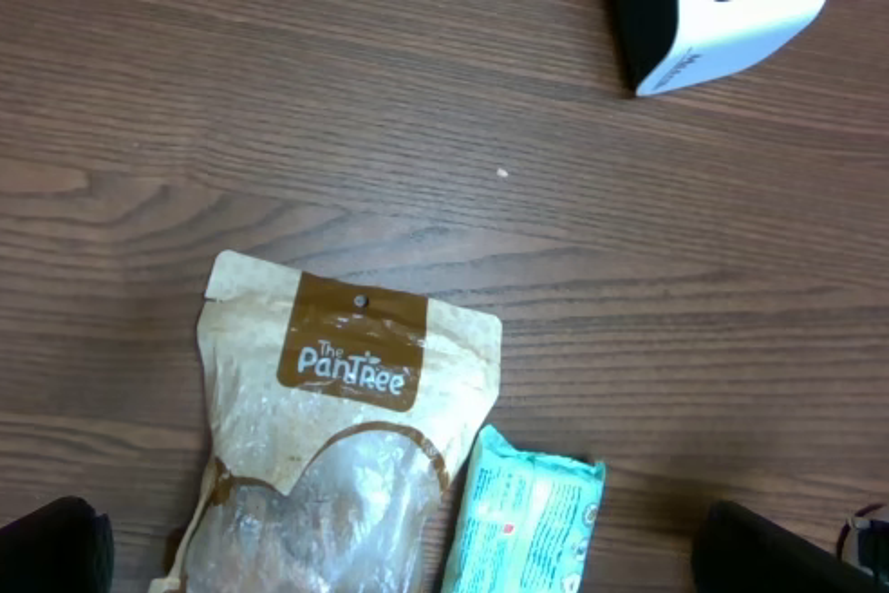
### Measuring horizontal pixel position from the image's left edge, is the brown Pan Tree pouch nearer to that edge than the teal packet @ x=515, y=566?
yes

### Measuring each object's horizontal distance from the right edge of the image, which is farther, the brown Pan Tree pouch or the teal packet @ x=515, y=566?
the brown Pan Tree pouch

